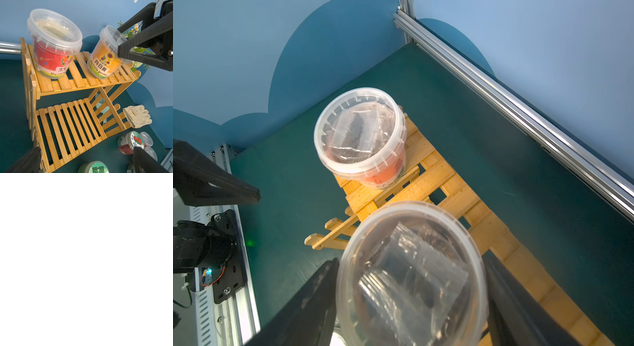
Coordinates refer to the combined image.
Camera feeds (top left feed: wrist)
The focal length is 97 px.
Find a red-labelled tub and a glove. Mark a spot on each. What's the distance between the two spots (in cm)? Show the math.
Red-labelled tub: at (53, 49), depth: about 11.2 cm
Glove: at (137, 116), depth: about 62.9 cm
Offset across the image: about 41.0 cm
Depth offset = 62.9 - 11.2 = 51.7 cm
Distance = sqrt(offset across the image^2 + depth offset^2) = sqrt(41.0^2 + 51.7^2) = 66.0 cm
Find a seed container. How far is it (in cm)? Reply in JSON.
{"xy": [105, 59], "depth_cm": 15.7}
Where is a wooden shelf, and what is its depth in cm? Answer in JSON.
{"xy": [69, 124], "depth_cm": 39.7}
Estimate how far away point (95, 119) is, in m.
0.464
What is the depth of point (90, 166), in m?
0.295
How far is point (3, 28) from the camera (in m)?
0.368
